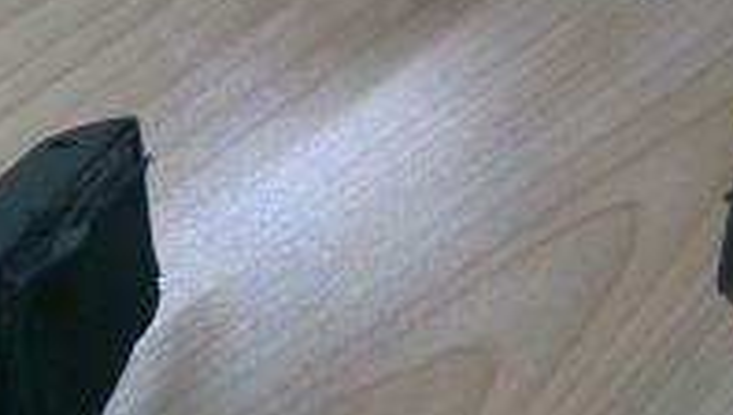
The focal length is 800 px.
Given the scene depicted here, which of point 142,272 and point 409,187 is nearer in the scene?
point 142,272

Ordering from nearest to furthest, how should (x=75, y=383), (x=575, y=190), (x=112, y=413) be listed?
1. (x=75, y=383)
2. (x=112, y=413)
3. (x=575, y=190)

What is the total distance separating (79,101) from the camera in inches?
5.54

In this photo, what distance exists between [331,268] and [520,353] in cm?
3.4

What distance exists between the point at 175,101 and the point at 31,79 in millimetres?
25

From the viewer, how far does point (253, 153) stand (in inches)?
5.54

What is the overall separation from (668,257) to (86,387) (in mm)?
100

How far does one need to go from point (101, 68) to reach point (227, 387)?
0.201 feet

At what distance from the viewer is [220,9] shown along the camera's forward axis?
0.494 feet

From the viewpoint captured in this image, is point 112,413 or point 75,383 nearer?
point 75,383

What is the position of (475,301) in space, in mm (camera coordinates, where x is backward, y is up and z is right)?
(-135, -16, 18)

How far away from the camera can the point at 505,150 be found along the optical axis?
146 mm

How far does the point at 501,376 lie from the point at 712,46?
0.270 ft

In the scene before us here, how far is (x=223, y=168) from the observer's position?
13.9cm

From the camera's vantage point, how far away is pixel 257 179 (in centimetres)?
13.9

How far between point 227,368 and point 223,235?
2.2cm

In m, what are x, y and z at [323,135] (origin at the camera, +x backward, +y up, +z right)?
(-0.143, 0.013, -0.007)

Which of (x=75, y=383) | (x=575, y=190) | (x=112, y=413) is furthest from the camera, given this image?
(x=575, y=190)

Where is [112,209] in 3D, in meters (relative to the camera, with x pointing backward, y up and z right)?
(-0.093, 0.000, -0.029)

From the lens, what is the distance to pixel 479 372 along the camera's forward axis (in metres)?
0.131

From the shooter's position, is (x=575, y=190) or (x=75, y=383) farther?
(x=575, y=190)

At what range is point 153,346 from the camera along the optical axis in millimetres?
127

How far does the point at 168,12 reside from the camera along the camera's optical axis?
14.9 centimetres
